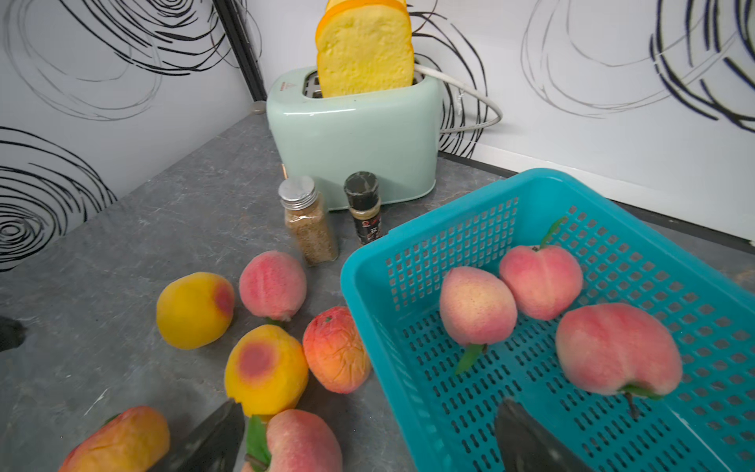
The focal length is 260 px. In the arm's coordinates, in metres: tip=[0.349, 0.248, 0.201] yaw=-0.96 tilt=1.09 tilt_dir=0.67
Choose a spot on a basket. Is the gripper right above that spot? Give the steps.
Basket: at (368, 286)
Where the gripper would land: (388, 409)
Error right in the image ≈ -0.018 m
Error up in the image ≈ 0.097 m
Image right, in the arm's axes = (cos(yaw), sin(yaw)) = (cos(-0.96), sin(-0.96)) = (0.574, -0.819)
Image up, in the arm's axes = (-sin(yaw), cos(yaw)) = (0.819, 0.574)
Move = error right × image right + error up × image up = -0.018 × (0.574, -0.819) + 0.097 × (0.819, 0.574) = (0.069, 0.070) m
New position = tip + move = (0.349, 0.248) + (0.069, 0.070) = (0.418, 0.318) m
Length of the move = √(0.069² + 0.070²) = 0.098 m
Lined up (within 0.02 m)? 0.098 ≥ 0.02, so no
